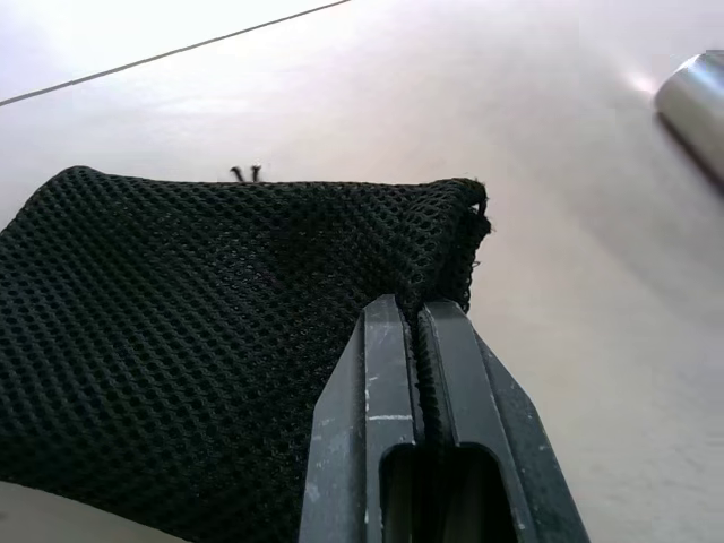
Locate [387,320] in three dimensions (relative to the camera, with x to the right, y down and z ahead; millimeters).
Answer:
(4, 7, 76)

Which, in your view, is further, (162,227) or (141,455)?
(162,227)

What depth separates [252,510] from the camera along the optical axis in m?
0.08

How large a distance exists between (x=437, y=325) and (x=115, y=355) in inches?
2.85

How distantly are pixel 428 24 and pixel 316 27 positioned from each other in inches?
2.94

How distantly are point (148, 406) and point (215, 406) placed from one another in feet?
0.05

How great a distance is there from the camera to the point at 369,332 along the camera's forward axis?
7.2 cm

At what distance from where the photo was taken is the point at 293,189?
0.390 feet

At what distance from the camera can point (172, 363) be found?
98 mm

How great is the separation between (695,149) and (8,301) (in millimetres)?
344

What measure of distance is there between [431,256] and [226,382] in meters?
0.05

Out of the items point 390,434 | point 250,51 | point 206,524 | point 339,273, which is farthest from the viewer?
point 250,51

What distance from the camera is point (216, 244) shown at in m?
0.12

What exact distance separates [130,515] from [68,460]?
0.02 m

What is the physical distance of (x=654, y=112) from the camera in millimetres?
288

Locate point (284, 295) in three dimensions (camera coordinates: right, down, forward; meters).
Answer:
(-0.019, 0.004, 0.107)

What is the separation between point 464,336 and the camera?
7.0cm

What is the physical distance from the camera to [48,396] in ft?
0.31

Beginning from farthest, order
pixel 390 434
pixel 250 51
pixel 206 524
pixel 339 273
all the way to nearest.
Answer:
pixel 250 51 > pixel 339 273 > pixel 206 524 > pixel 390 434

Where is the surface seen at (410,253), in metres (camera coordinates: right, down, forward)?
(0.009, -0.005, 0.089)

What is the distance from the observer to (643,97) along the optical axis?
0.964 ft

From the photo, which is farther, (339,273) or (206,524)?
(339,273)

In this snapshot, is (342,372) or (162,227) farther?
(162,227)
